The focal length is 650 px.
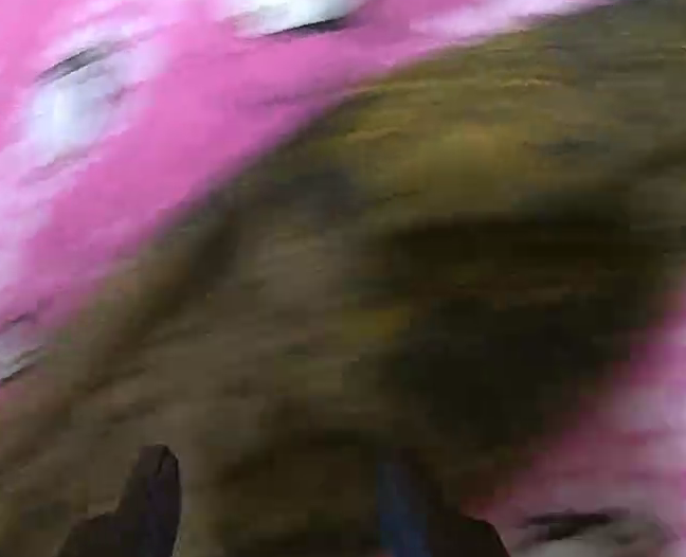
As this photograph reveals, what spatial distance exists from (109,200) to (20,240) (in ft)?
0.174

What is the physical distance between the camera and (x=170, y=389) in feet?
0.619

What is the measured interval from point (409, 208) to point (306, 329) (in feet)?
0.157

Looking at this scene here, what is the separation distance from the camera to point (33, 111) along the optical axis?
0.860 feet

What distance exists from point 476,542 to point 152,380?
12.7cm

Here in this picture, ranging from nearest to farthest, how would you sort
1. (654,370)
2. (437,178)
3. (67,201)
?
(654,370), (437,178), (67,201)

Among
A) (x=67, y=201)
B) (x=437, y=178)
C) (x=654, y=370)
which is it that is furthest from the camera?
(x=67, y=201)

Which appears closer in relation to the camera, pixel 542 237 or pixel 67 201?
pixel 542 237

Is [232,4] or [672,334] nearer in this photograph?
[672,334]

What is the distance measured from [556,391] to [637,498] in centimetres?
4.0

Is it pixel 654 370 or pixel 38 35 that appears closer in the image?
pixel 654 370

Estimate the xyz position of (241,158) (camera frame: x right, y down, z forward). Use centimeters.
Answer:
(-3.5, -4.2, 22.1)

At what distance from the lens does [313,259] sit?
0.658 ft

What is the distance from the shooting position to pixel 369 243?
0.646ft

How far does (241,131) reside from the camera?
221 mm

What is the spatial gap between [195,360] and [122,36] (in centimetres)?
13.6

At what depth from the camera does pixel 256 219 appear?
0.203 meters

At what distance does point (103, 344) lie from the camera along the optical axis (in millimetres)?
182

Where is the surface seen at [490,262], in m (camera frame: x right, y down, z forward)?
(0.043, -0.005, 0.187)

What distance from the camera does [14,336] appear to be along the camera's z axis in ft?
0.785

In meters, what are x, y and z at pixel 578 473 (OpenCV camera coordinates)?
(0.068, 0.055, 0.171)

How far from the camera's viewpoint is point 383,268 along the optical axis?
0.194 m
